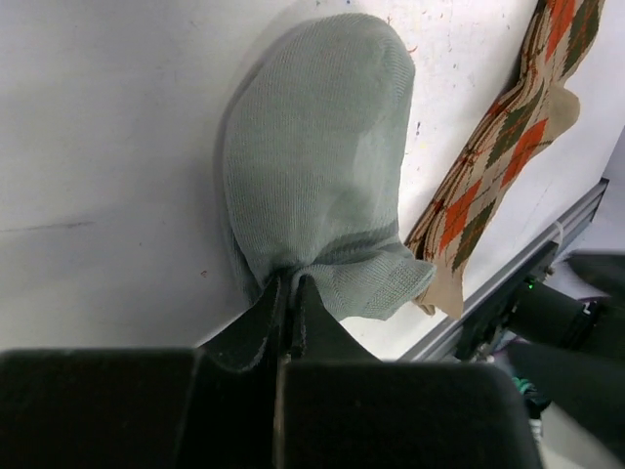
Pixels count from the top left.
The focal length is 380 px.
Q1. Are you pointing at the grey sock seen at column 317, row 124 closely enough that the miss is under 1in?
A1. No.

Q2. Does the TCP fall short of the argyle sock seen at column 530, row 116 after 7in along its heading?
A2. No.

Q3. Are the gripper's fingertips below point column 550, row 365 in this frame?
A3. No.

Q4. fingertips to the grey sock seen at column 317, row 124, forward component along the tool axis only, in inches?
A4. Around 1.0in.

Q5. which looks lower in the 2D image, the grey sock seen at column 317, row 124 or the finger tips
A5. The finger tips.

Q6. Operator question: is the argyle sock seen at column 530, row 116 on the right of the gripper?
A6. Yes.

